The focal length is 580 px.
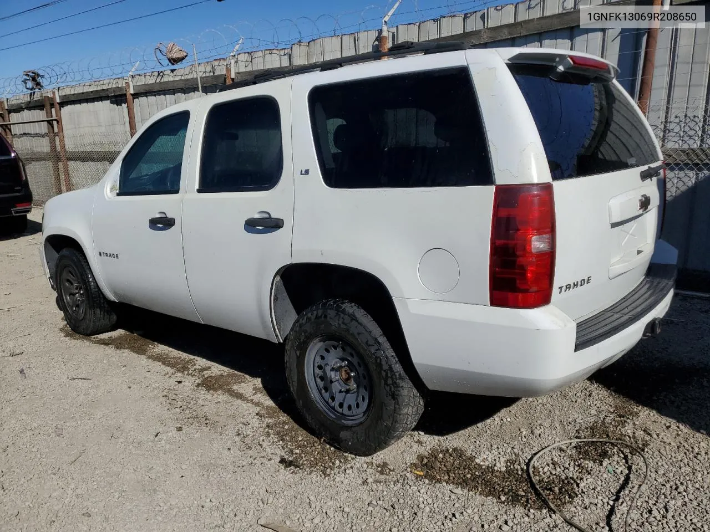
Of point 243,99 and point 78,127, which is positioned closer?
point 243,99

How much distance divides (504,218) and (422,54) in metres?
1.10

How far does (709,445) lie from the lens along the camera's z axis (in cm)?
310

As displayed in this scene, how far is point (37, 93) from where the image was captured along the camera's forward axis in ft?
46.0

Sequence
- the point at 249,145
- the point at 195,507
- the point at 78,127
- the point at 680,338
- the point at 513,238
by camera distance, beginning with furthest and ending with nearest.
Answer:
the point at 78,127, the point at 680,338, the point at 249,145, the point at 195,507, the point at 513,238

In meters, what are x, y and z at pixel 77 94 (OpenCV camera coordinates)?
(-5.92, -3.67, 12.34)

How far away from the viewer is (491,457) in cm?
311

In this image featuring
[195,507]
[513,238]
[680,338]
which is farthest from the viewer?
[680,338]

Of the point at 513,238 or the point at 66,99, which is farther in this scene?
the point at 66,99

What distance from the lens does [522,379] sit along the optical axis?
2.47 m

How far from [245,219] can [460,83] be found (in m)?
1.47

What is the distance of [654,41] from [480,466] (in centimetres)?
470

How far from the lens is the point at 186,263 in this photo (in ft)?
12.5

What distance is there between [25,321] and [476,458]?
4806mm

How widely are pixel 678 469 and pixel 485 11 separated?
18.1 feet

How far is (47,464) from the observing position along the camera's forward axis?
3182 millimetres

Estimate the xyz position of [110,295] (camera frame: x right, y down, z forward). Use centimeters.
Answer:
(-202, 25, 478)

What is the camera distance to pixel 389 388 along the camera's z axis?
286 cm

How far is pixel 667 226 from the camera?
603cm

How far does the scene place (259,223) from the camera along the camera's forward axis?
10.8 feet

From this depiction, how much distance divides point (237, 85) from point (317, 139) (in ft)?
3.34

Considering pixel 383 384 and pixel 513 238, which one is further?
pixel 383 384

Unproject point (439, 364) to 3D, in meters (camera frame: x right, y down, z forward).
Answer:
(0.39, 0.45, 2.66)
